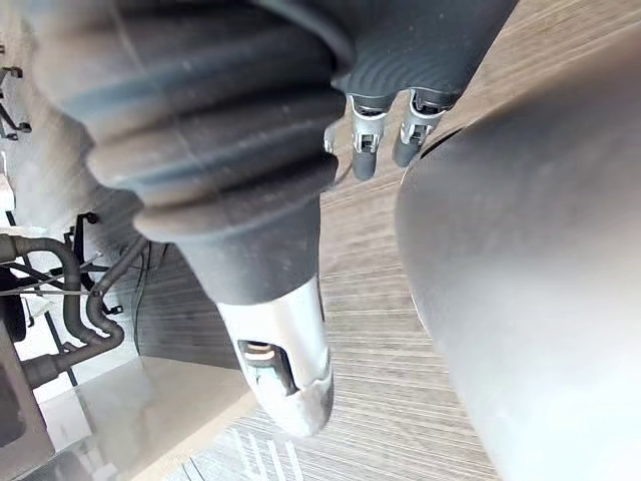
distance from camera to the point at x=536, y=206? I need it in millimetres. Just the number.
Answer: 77
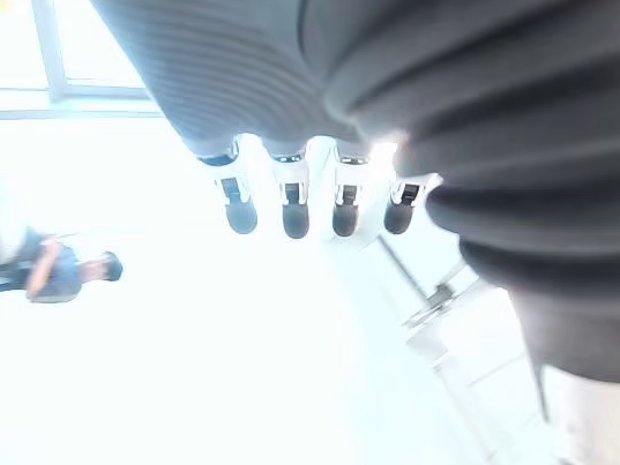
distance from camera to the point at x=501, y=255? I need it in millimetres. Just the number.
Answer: 70
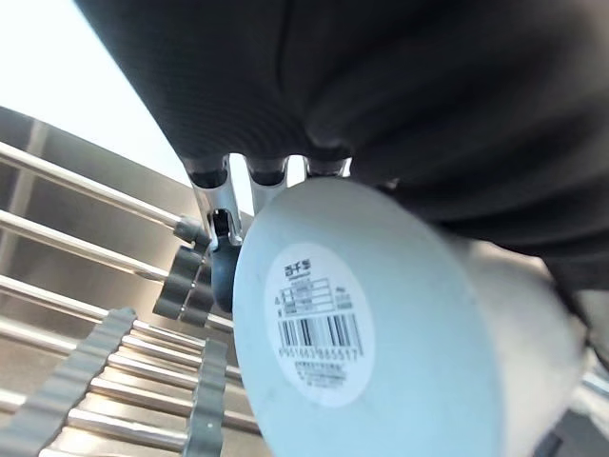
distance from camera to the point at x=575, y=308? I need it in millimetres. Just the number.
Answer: 70
